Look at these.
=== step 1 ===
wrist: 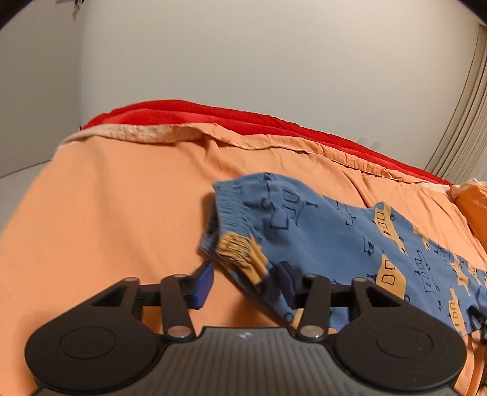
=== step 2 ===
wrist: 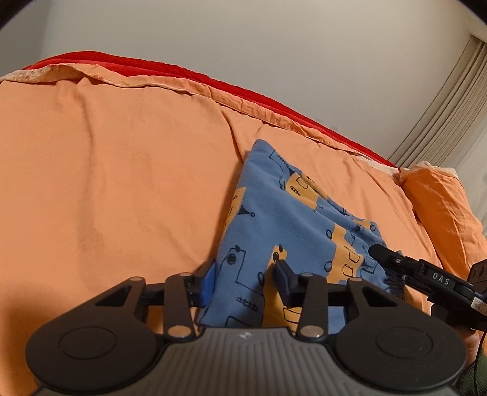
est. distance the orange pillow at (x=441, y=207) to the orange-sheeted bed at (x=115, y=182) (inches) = 26.5
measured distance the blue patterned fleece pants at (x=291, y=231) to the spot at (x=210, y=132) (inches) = 6.9
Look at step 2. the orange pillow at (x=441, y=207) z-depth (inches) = 17.1
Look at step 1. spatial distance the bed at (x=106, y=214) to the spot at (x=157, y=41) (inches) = 44.2
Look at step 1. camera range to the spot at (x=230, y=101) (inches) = 46.2
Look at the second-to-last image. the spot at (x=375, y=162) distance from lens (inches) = 20.2
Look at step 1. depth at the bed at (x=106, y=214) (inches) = 7.2
